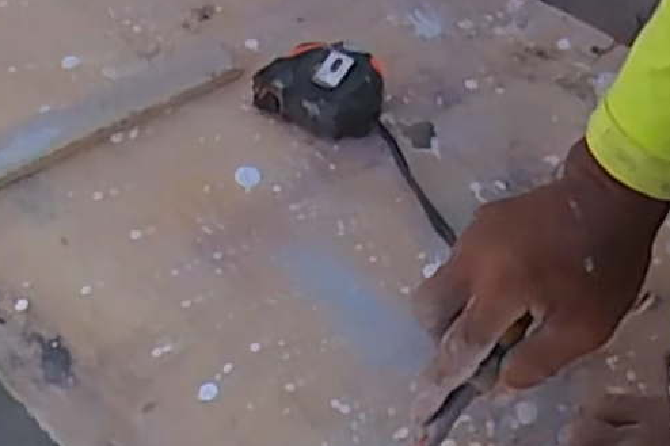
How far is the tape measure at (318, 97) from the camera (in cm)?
68.6
